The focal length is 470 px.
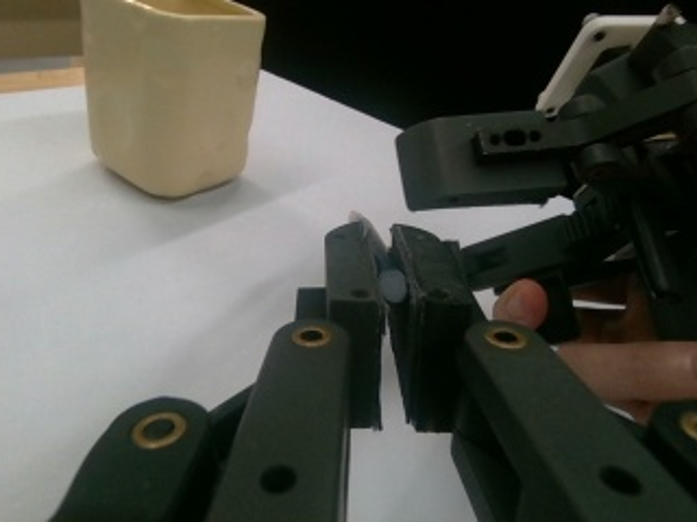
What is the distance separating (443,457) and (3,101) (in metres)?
0.403

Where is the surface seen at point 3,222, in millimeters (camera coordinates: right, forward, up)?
(-185, 245, 20)

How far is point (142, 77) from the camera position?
0.816 ft

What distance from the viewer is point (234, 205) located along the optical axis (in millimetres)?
313

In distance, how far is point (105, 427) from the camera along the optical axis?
170mm

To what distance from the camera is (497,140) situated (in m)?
0.139

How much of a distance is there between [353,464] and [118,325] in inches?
4.73

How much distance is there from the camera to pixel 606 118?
0.441 ft

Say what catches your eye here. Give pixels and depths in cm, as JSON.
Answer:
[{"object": "cup", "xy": [170, 92], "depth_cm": 25.1}]

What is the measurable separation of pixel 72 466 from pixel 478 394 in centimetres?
15.0

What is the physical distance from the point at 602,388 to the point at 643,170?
0.228ft

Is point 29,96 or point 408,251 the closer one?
point 408,251

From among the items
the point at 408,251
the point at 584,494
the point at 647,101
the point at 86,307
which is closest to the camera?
the point at 584,494

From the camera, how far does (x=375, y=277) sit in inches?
3.57

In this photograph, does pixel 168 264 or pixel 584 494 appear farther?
pixel 168 264

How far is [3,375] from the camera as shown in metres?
0.176

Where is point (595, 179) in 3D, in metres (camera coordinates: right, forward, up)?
(0.073, 0.143, 0.024)

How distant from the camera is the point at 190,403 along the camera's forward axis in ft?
0.210
